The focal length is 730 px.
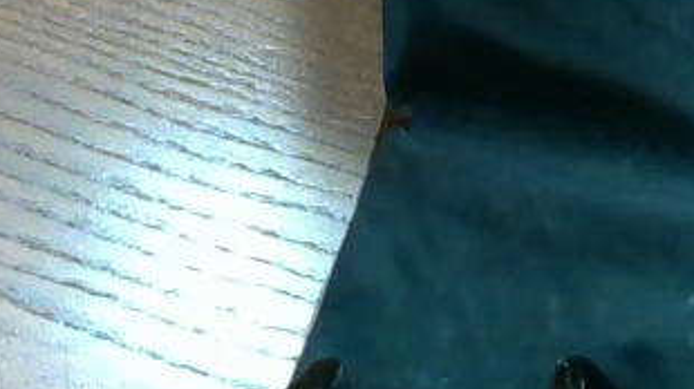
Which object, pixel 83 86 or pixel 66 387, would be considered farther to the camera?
pixel 66 387

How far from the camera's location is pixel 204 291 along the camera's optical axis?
0.583 ft

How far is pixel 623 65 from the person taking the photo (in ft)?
0.527

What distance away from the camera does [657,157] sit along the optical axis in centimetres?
16.6

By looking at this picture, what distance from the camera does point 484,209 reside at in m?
0.170

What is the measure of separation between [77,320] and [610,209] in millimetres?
127

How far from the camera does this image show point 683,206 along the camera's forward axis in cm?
16.9

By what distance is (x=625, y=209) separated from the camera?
0.556 feet

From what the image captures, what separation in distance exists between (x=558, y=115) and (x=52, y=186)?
114mm

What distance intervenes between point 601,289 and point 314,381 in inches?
4.36

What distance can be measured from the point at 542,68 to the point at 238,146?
0.233 ft

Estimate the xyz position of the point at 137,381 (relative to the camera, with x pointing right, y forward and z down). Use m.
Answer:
(-0.048, 0.184, 0.044)

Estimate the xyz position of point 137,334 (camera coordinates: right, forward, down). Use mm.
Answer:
(-48, 181, 32)

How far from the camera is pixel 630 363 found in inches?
7.13

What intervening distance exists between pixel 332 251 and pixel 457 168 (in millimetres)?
35

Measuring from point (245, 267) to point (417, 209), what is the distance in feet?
0.138

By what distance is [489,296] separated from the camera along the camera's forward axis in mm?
177

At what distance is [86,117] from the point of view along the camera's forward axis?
0.546 ft

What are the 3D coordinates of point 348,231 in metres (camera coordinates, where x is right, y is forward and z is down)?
(0.001, 0.173, 0.008)
